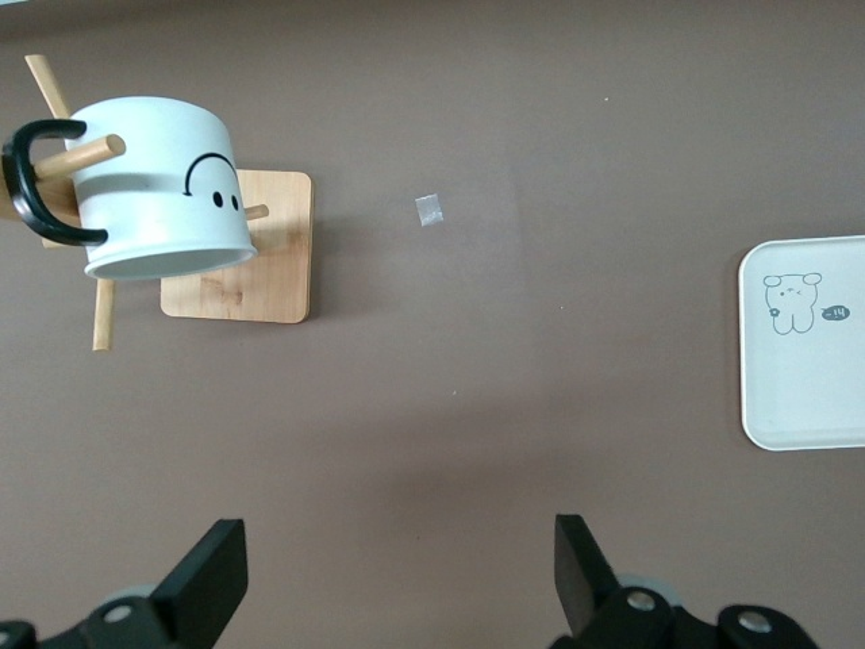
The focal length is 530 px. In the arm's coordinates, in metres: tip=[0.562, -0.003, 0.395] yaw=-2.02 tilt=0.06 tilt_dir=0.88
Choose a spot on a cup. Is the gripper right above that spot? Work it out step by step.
Cup: at (160, 206)
Where the gripper would land: (448, 360)
Gap right in the picture ≈ -0.144 m
Gap up in the picture ≈ 0.123 m
Picture right, in the arm's axes = (cos(yaw), sin(yaw)) = (cos(-2.02), sin(-2.02)) = (-0.434, -0.901)
Picture up, in the arm's axes = (-sin(yaw), cos(yaw)) = (0.901, -0.434)
Move = gap right × picture right + gap up × picture up = -0.144 × (-0.434, -0.901) + 0.123 × (0.901, -0.434) = (0.173, 0.076) m
New position = tip + move = (0.562, -0.003) + (0.173, 0.076) = (0.735, 0.073) m
Length of the move = √(0.173² + 0.076²) = 0.189 m
Lined up (within 0.02 m)? 0.189 ≥ 0.02, so no
